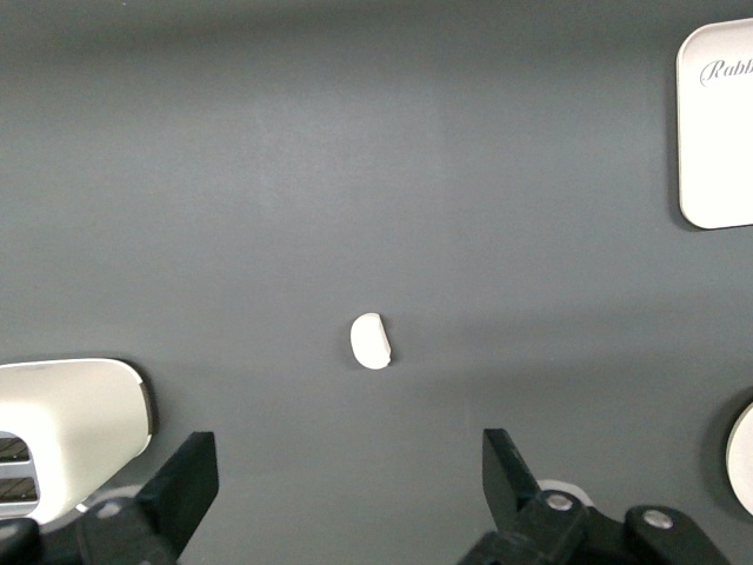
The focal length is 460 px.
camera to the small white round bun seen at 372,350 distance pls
531 mm or so.
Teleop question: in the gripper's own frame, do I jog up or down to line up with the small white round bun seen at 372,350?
It's down.
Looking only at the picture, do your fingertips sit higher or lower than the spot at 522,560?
The fingertips are higher in the picture.
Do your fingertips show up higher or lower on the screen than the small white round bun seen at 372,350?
The fingertips are lower in the image.
